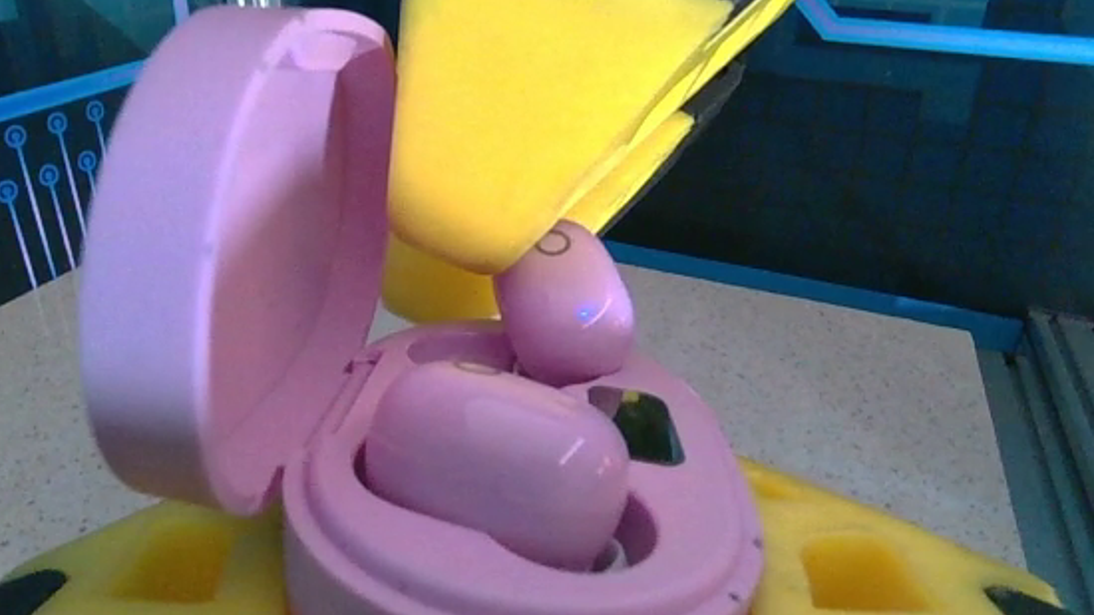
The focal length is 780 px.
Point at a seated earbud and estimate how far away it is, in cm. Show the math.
Position in the image: (563, 301)
Opposite edges: (537, 245), (594, 376)
Span in pixels = sqrt((594 - 537)^2 + (376 - 245)^2) = 143 px
Actual span: about 1.6 cm
Distance = focal length * actual span / span in pixels = 780 * 1.6 / 143 = 8.7 cm
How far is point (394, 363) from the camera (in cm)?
8.4
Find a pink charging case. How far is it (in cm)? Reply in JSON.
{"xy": [237, 217], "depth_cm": 6.2}
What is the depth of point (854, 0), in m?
0.58
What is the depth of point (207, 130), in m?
0.06
